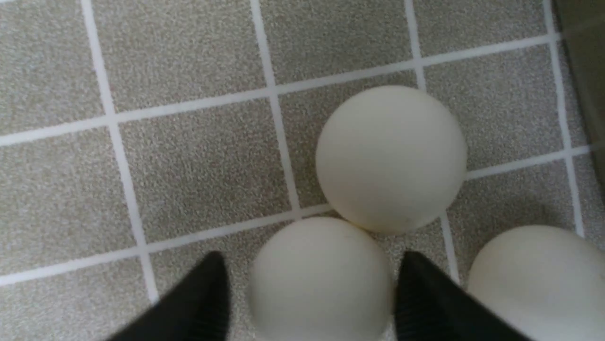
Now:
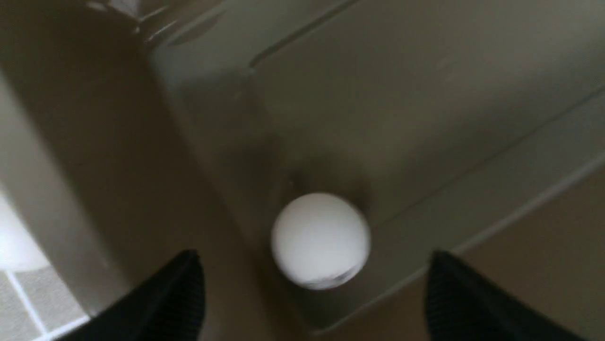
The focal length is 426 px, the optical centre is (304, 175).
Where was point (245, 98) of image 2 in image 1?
out of view
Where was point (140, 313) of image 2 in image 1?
on the gripper
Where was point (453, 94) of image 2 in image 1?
out of view
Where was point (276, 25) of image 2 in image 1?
out of view
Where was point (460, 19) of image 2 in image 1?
out of view
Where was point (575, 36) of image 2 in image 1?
out of view
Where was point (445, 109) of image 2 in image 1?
out of view
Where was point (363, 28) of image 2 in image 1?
out of view
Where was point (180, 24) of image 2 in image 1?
out of view
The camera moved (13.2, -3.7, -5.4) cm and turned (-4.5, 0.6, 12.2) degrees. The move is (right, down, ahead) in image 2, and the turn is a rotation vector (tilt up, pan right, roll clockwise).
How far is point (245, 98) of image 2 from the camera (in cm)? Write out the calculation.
In image 1: out of view, so can't triangulate
Depth by eye ≈ 19.4 cm
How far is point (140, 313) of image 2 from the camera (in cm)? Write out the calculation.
In image 1: it moves with the camera, so can't triangulate
Depth by eye ≈ 8.3 cm
